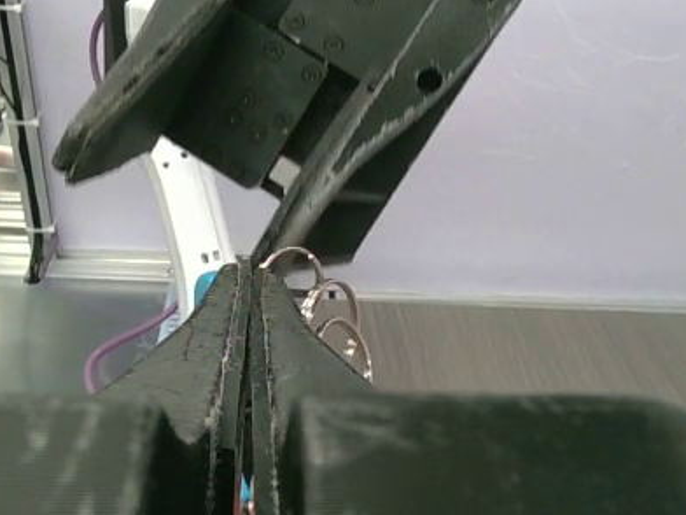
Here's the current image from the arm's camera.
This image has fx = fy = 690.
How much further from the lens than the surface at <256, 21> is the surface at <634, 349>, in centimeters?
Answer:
62
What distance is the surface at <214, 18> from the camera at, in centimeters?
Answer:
18
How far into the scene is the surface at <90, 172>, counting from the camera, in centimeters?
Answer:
16
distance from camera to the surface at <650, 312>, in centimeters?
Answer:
89
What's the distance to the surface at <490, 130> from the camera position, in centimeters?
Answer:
81
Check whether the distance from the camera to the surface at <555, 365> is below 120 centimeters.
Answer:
yes
